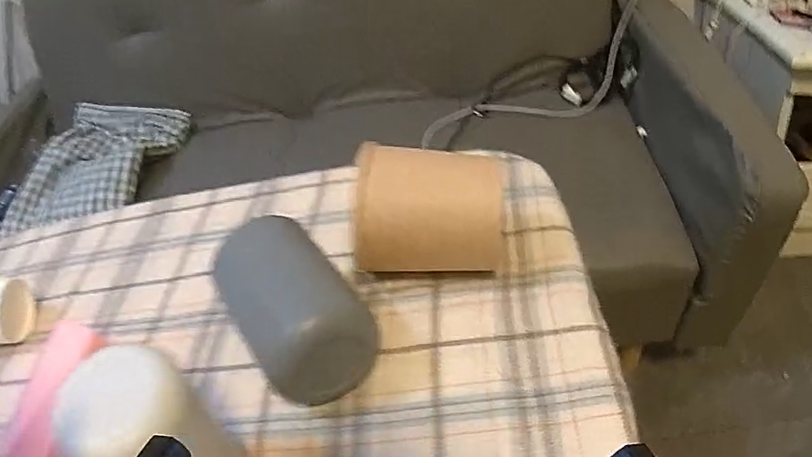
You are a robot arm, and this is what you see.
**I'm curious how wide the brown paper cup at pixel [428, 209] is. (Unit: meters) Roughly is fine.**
Width-wise, the brown paper cup at pixel [428, 209] comes in at 0.09 meters.

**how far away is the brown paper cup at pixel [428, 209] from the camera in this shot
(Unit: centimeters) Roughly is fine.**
Seen from the camera, the brown paper cup at pixel [428, 209] lies at a depth of 33 centimeters.

